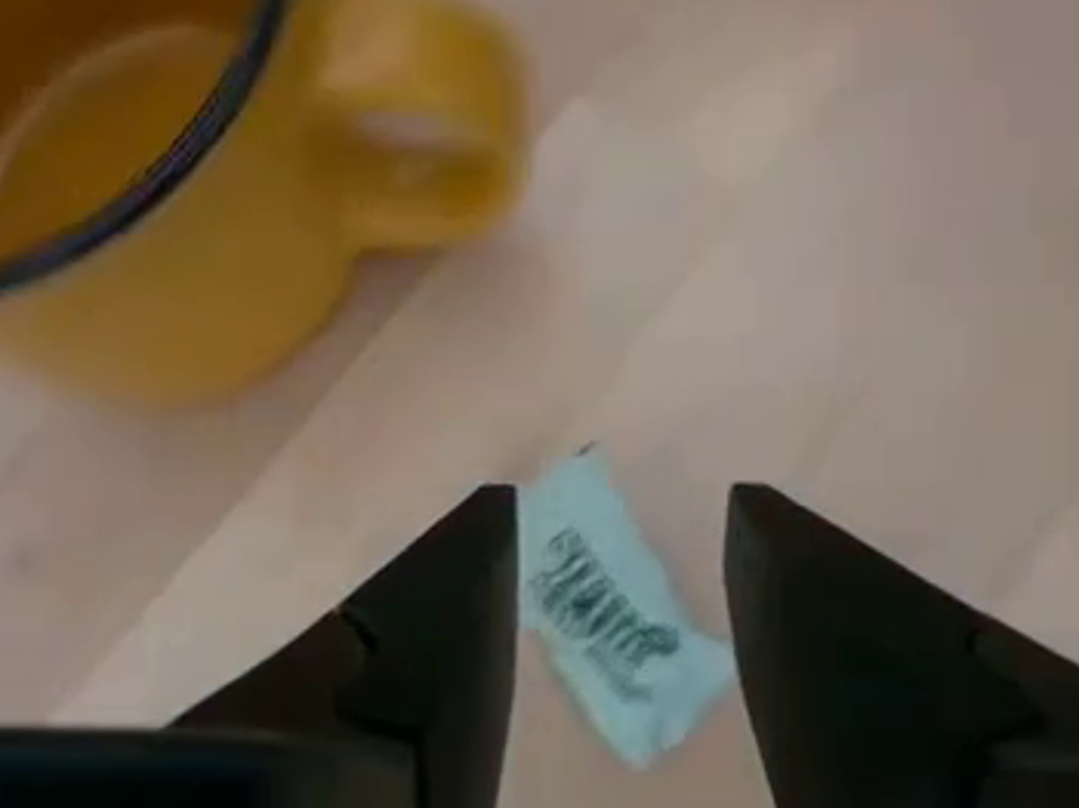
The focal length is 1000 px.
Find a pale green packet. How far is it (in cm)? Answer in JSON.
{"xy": [645, 670], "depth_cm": 19.9}
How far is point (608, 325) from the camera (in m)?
0.226
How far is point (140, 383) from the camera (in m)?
0.201
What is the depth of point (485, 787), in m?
0.087
